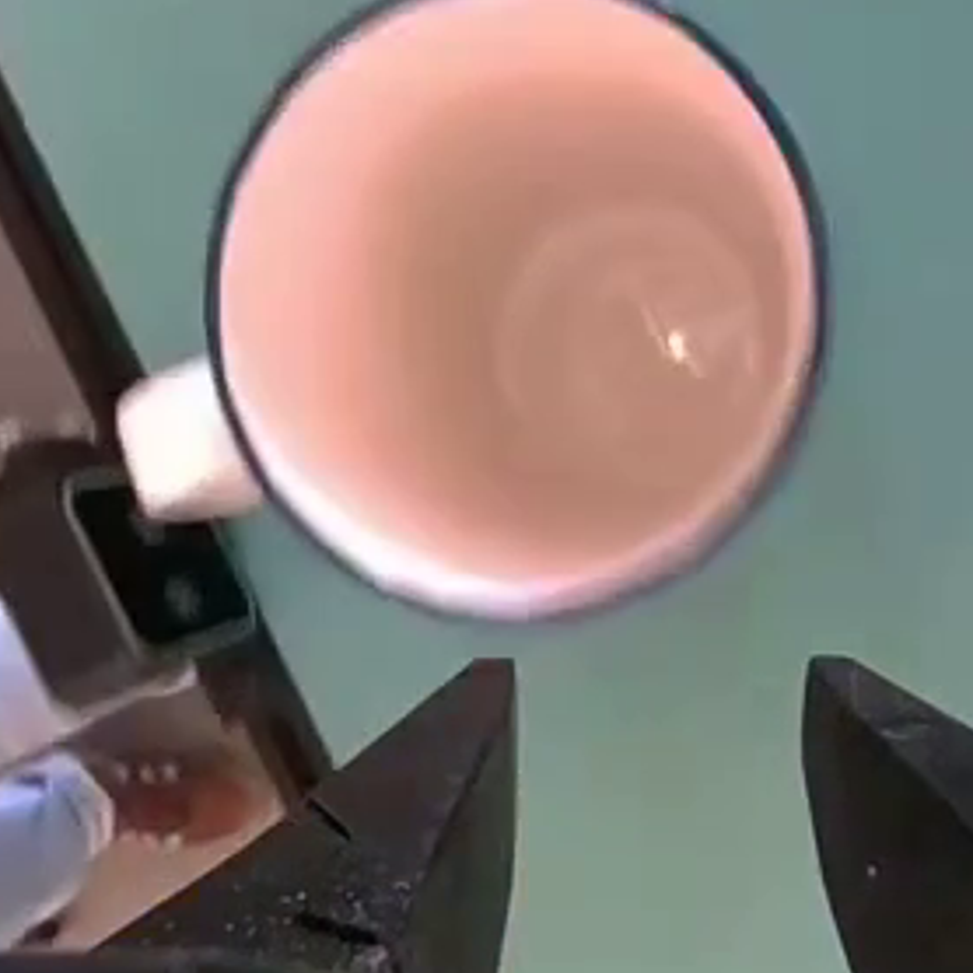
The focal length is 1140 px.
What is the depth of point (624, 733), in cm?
25.9
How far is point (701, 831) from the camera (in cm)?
25.7
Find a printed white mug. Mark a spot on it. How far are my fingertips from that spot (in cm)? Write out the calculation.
Where the fingertips would meet: at (686, 724), depth ~ 10.9 cm
Printed white mug: at (565, 351), depth ~ 24.2 cm
Forward = object depth - fingertip depth = 24.2 - 10.9 = 13.3 cm
Right of the fingertips ~ -1.3 cm
Down from the fingertips ~ -5.7 cm
Distance = sqrt(forward**2 + right**2 + down**2) = sqrt(13.3**2 + (-1.3)**2 + (-5.7)**2) = 14.5 cm
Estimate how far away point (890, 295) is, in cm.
23.7
